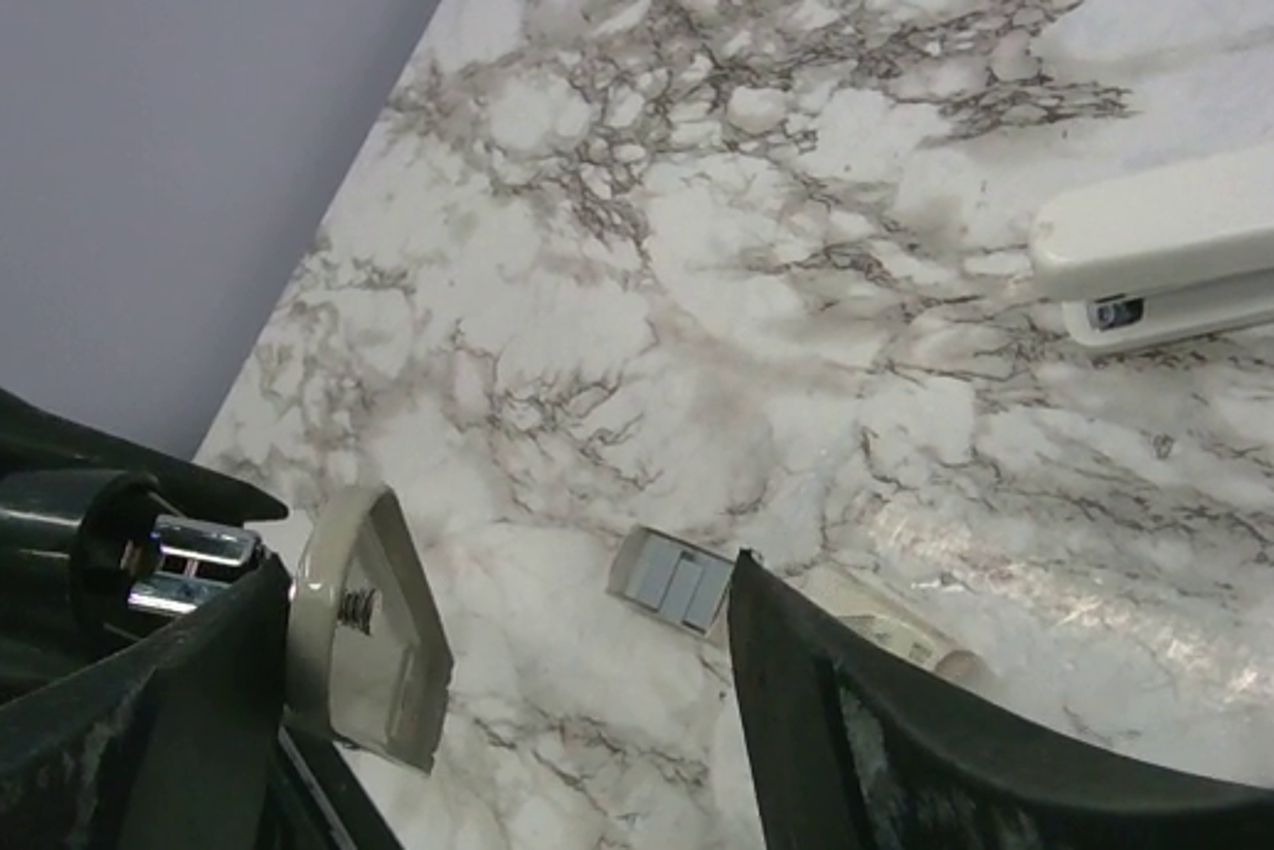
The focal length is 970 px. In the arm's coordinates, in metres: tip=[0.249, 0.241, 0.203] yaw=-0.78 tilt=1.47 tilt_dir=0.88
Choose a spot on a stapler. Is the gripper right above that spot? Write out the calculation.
Stapler: pixel (1213, 245)
Where the gripper would land: (990, 802)
Error right in the image ≈ 0.103 m
Error up in the image ≈ 0.108 m
Image right, in the arm's axes = (cos(yaw), sin(yaw)) = (cos(-0.78), sin(-0.78)) = (0.711, -0.703)
Image up, in the arm's axes = (-sin(yaw), cos(yaw)) = (0.703, 0.711)
Move = error right * image right + error up * image up = 0.103 * (0.711, -0.703) + 0.108 * (0.703, 0.711) = (0.149, 0.004) m
Goal = tip + move = (0.249, 0.241) + (0.149, 0.004) = (0.398, 0.245) m
Length of the move = sqrt(0.149^2 + 0.004^2) = 0.149 m
Lined up (within 0.02 m)? 0.149 >= 0.02, so no
